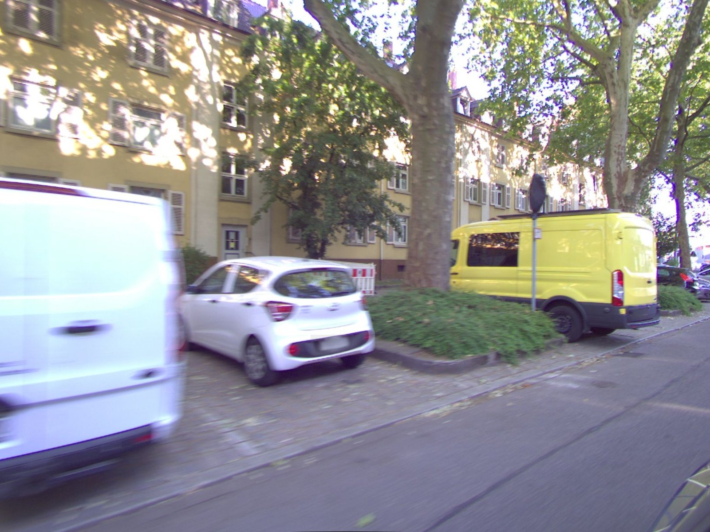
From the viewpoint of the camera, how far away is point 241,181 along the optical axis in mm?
20170

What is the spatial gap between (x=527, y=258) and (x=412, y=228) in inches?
109

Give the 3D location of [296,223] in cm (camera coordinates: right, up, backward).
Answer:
(-228, 158, -1709)

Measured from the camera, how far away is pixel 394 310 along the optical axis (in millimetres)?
7641

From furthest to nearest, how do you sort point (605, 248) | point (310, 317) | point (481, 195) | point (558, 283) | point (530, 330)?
1. point (481, 195)
2. point (558, 283)
3. point (605, 248)
4. point (530, 330)
5. point (310, 317)

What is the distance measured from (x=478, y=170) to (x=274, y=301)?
26792 mm

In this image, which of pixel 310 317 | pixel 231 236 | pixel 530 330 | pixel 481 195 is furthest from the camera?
pixel 481 195

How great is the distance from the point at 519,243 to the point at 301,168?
8933 mm

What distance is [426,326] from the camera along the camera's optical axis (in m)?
6.72

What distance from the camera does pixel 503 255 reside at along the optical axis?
997 centimetres

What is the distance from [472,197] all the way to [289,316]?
26265mm

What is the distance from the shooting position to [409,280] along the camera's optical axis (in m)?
8.46

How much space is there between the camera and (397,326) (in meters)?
7.18

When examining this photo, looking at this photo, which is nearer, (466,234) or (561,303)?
(561,303)

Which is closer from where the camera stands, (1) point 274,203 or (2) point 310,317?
(2) point 310,317

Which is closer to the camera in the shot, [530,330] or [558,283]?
[530,330]

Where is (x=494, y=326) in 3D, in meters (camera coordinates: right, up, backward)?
(2.23, -0.93, -7.09)

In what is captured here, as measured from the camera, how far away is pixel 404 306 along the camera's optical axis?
7.63 metres

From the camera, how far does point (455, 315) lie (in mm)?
6847

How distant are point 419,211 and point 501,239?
107 inches

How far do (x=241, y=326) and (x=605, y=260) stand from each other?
6653 millimetres

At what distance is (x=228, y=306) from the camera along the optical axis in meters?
5.81

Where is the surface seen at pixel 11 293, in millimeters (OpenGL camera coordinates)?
(-1880, -143, -2377)
